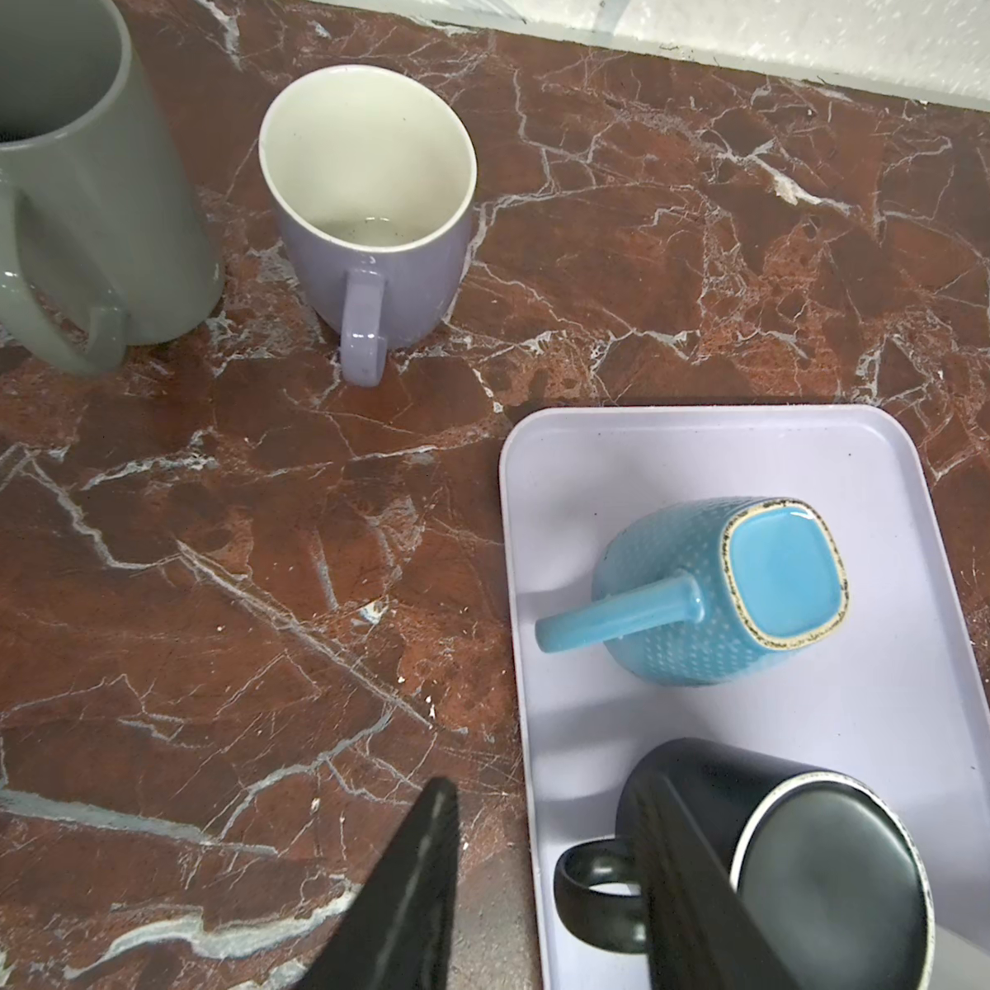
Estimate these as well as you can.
**Would the left-right distance between the handle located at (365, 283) and the mug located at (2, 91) start shrinking if the handle rolled toward the right of the picture?**
No

**After rotating the image 360 degrees, is the handle on the left or right of the mug?**
Right

